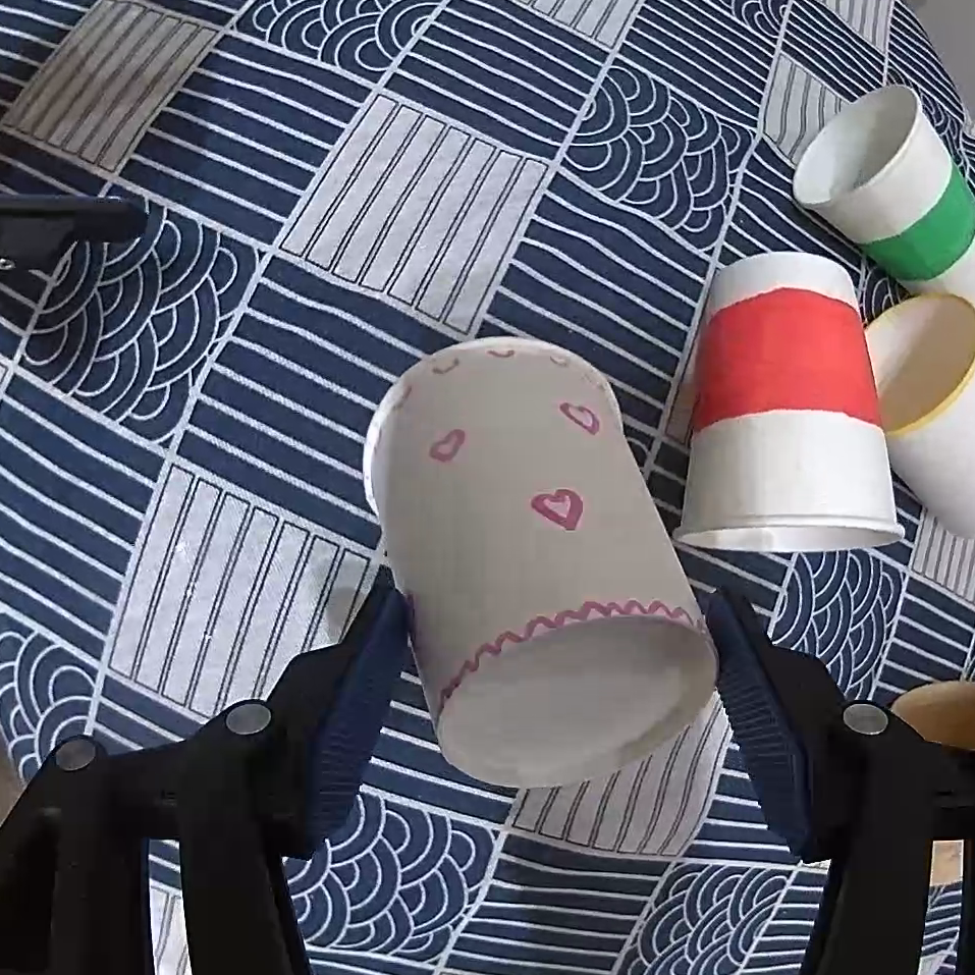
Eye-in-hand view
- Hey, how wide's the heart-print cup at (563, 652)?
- about 4.9 cm
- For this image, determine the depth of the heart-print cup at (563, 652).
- about 9.5 cm
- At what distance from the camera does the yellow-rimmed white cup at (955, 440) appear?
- about 19.1 cm
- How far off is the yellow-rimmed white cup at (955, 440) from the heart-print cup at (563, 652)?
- about 17.6 cm
